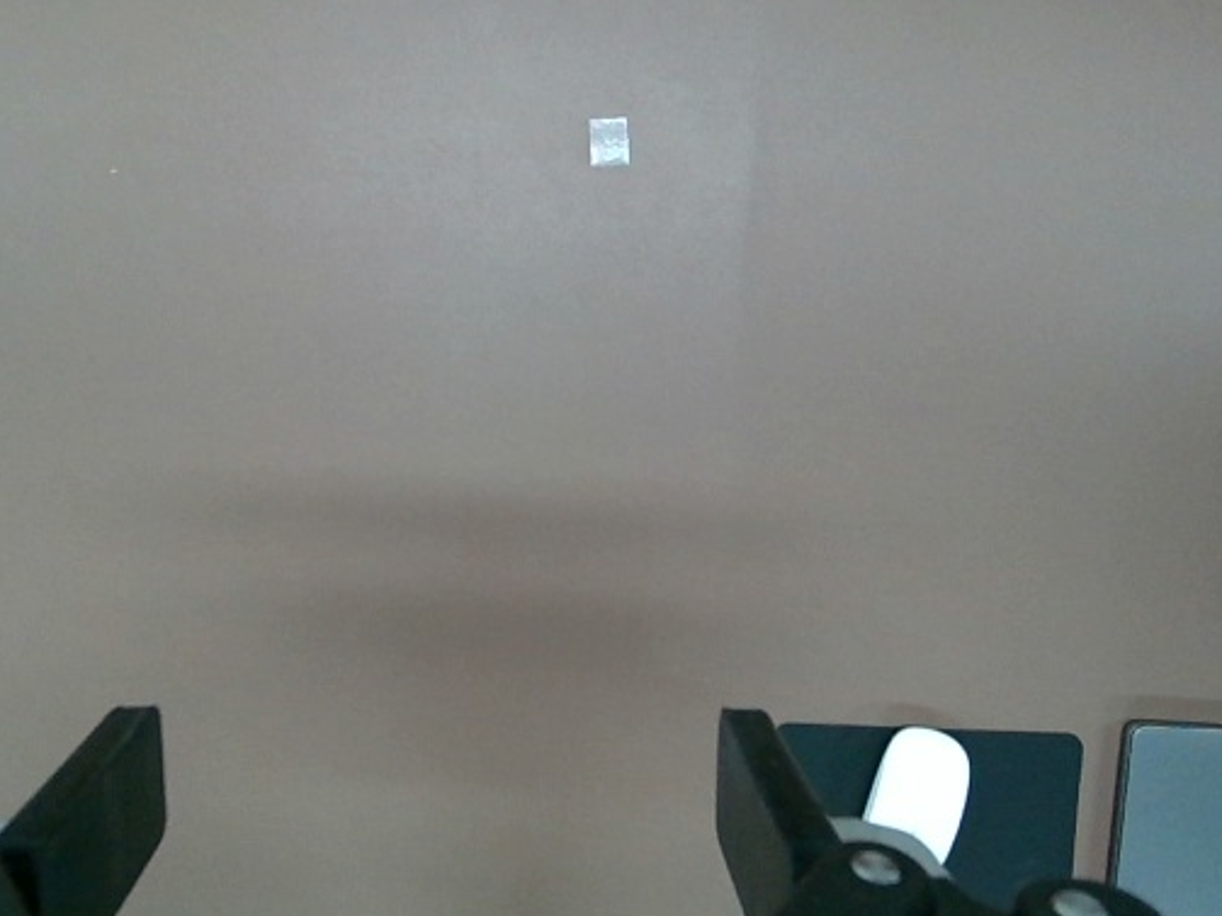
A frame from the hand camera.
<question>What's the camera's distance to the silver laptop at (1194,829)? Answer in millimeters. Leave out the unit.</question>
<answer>624</answer>
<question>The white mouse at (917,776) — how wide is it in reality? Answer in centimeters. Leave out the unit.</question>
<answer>5.9</answer>
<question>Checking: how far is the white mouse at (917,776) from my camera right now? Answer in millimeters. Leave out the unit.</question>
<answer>618</answer>
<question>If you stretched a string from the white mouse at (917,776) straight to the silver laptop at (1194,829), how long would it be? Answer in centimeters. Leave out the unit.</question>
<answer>19.2</answer>
